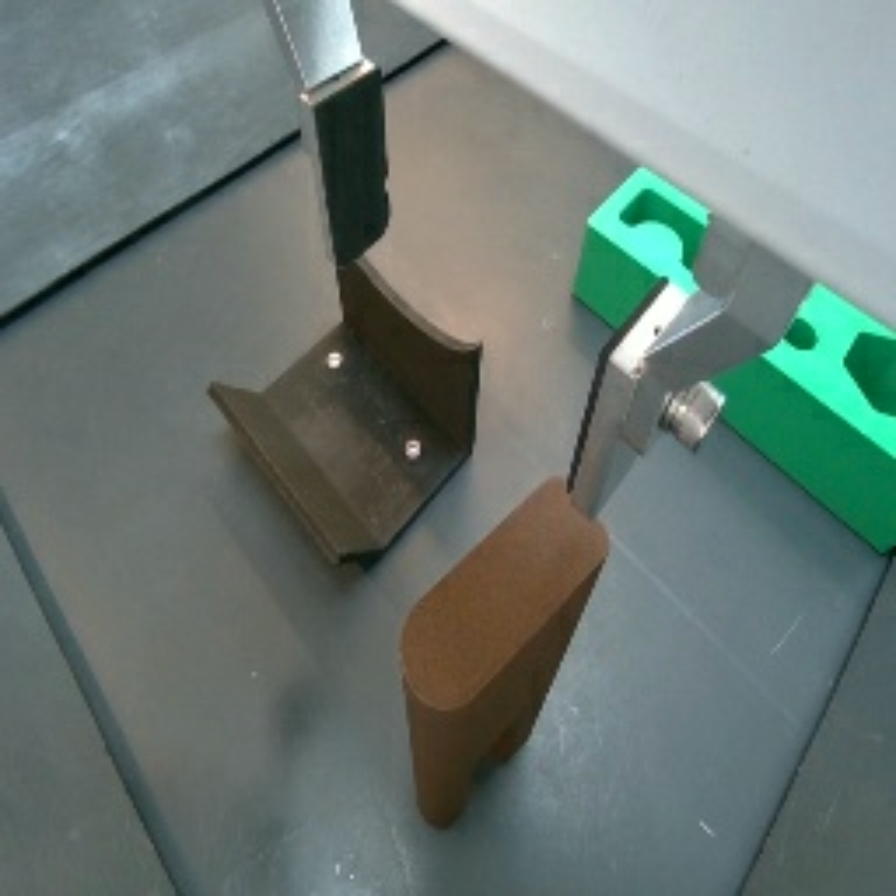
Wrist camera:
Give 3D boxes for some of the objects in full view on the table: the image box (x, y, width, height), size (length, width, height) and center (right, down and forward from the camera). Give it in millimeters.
- brown block: [402, 480, 207, 346], [63, 27, 150], [13, 73, 205] mm
- black metal bracket: [210, 262, 273, 302], [118, 105, 62], [-61, -17, 319] mm

